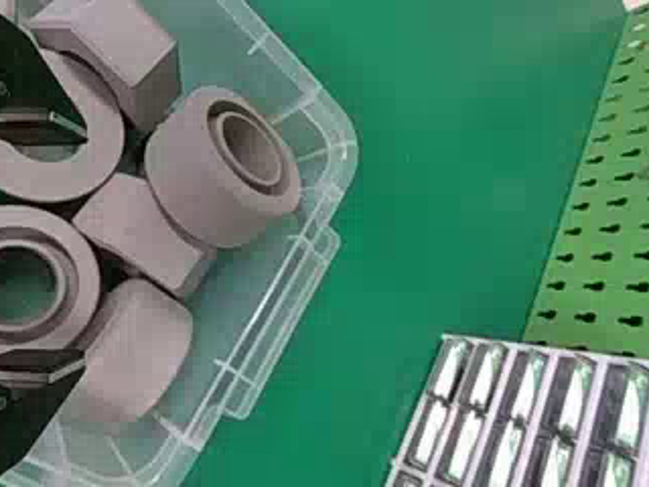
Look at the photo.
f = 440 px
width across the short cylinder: 5.1 centimetres.
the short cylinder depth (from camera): 26.3 centimetres.
